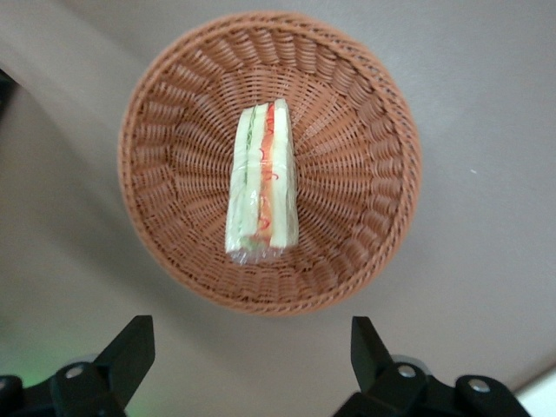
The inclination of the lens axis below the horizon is 72 deg.
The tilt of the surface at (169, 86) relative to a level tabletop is 56 deg.
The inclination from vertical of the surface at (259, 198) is 48 deg.
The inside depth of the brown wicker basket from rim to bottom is 4.1 centimeters.
